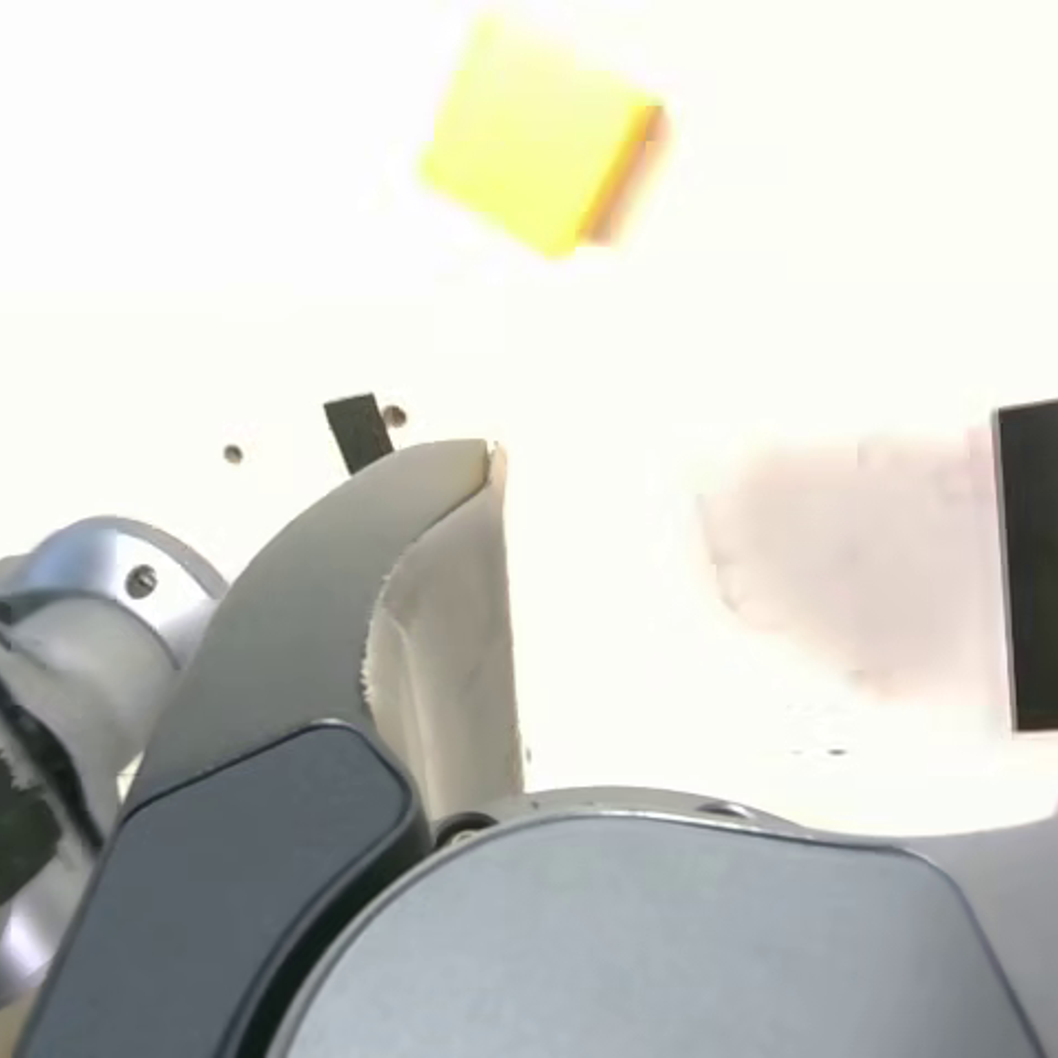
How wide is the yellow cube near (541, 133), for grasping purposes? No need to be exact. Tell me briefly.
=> Side to side, the width of the yellow cube near (541, 133) is about 4cm.
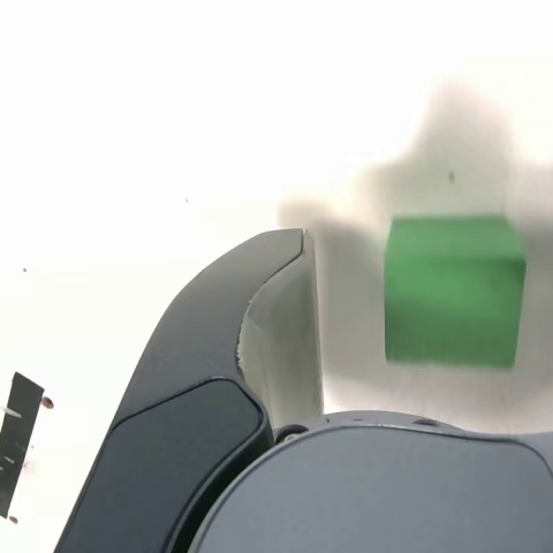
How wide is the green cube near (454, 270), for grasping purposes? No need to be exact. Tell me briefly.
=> Side to side, the width of the green cube near (454, 270) is about 4cm.
